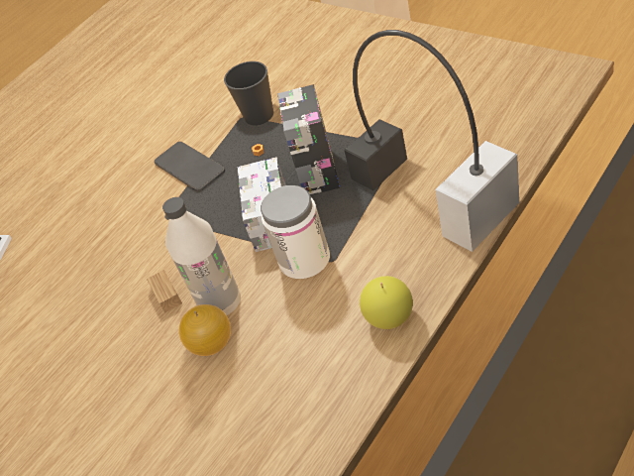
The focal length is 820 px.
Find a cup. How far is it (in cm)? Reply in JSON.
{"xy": [254, 96], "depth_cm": 148.3}
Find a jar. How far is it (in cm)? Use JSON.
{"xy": [294, 231], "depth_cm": 118.3}
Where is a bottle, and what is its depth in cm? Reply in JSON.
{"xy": [199, 258], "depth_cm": 115.4}
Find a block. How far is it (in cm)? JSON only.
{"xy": [163, 291], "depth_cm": 127.8}
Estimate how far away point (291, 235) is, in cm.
118.7
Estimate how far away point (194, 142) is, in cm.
154.9
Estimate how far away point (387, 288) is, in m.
1.134
